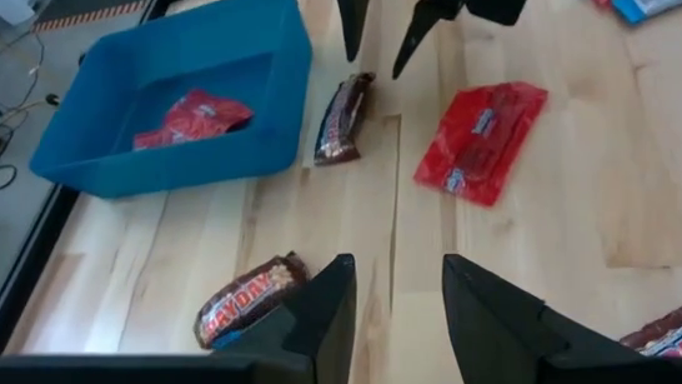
3D distance between the brown PayDay bar at (247,299) and the spot at pixel (99,155) = 0.288 m
lens-to-brown PayDay bar at (247,299) distance = 0.280 m
nearer to lens (the spot at pixel (96,1) / the spot at pixel (416,98)) = the spot at pixel (416,98)
spatial distance the spot at pixel (416,98) to the spot at pixel (305,324) = 0.308 m
the spot at pixel (305,324) depth = 0.067 m
distance camera to the spot at pixel (99,155) = 0.454 m
